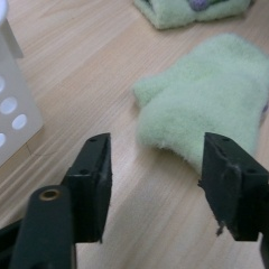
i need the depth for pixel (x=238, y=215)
7 centimeters
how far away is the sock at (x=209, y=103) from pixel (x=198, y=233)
7 centimeters
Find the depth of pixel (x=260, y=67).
17 centimeters
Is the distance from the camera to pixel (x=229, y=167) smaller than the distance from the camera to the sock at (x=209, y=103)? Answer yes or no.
Yes
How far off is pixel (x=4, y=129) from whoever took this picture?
13 centimeters
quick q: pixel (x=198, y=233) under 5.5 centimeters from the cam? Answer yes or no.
No
